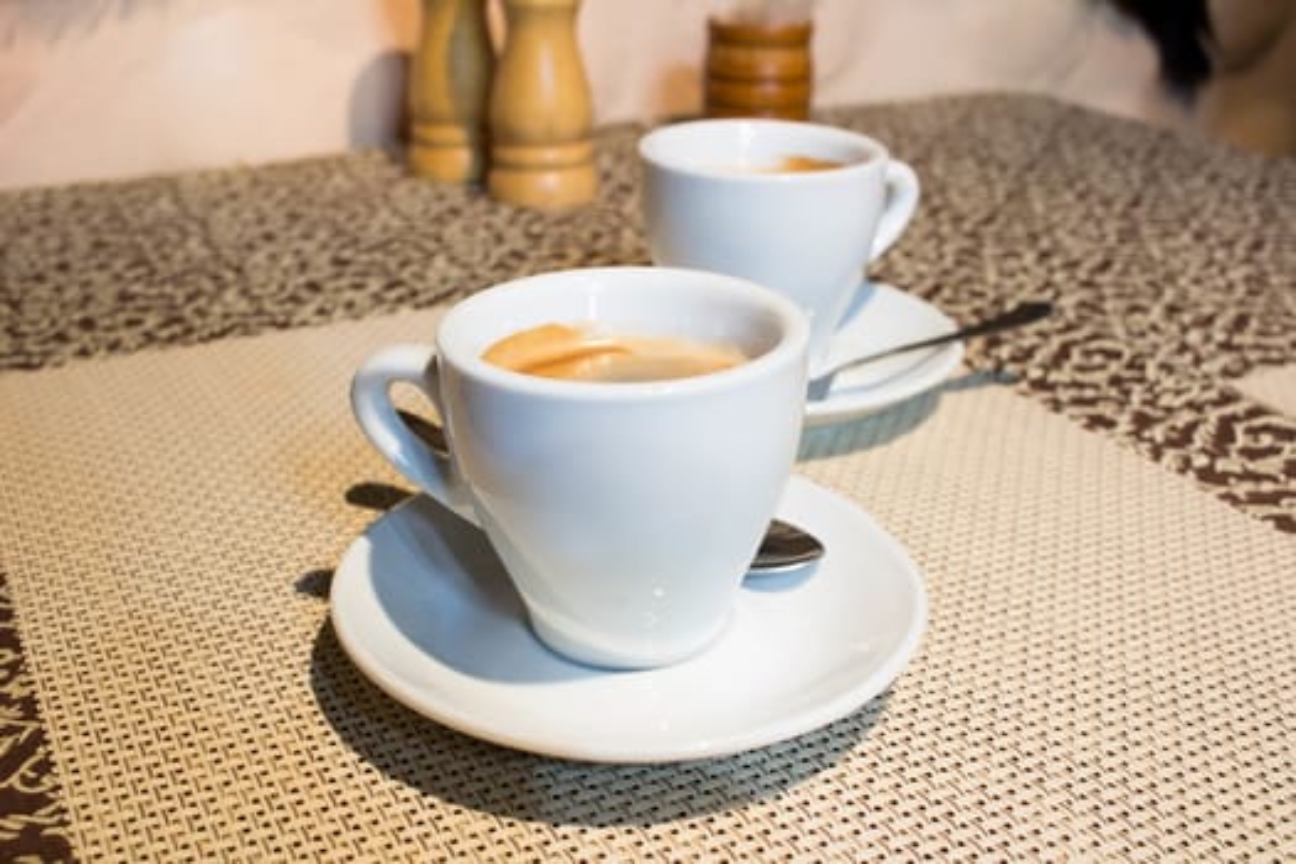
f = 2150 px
### Would the white cup in background at (776,208) make it through a 5.4 cm-wide passage? (yes/no)
no

### How long does the white saucer at (603,714) measure from end to end?
13.6 cm

### Camera-to-white saucer at (603,714) range?
49.2 cm

### When you look at this photo, can you tell me which of the two, the metal teaspoon at (941,339) or the white coffee cup at (608,455), is positioned farther away from the camera that took it?
the metal teaspoon

### is the white coffee cup at (608,455) thinner than 20 cm across
(yes/no)
yes

### Need the cup rim at (640,388)'s length.
8.6 cm

### Length of the straight line joining the cup rim at (640,388) and the white cup in background at (776,208)?
18.2 cm

